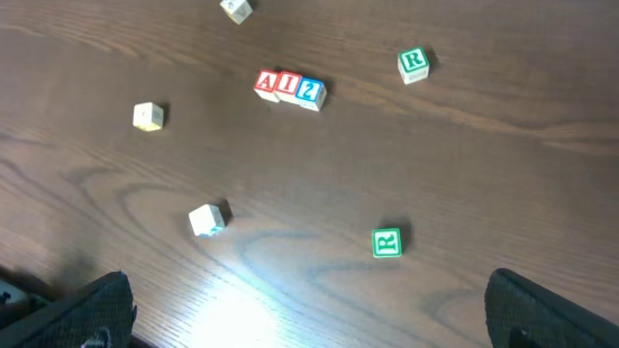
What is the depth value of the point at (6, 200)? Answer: 58.4 cm
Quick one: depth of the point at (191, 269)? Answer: 48.0 cm
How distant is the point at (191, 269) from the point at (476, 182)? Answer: 37.2 cm
